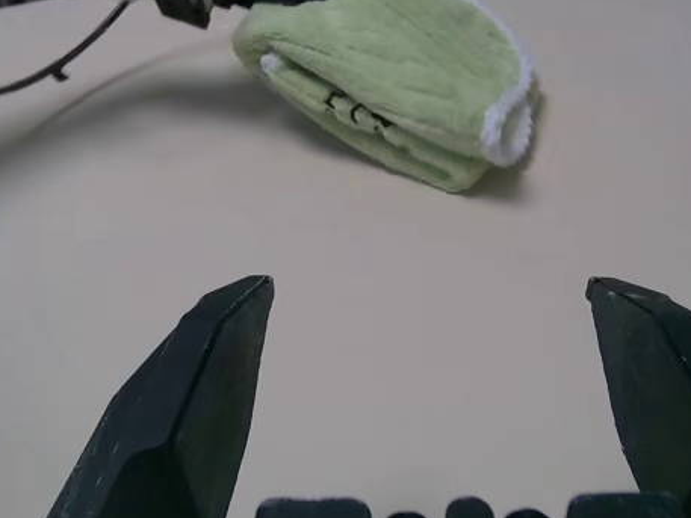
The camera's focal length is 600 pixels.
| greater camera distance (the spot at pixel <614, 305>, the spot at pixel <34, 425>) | The spot at pixel <34, 425>. |
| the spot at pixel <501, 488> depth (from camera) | 17 cm. |
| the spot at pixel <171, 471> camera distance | 8 cm. |
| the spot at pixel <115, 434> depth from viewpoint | 8 cm. |
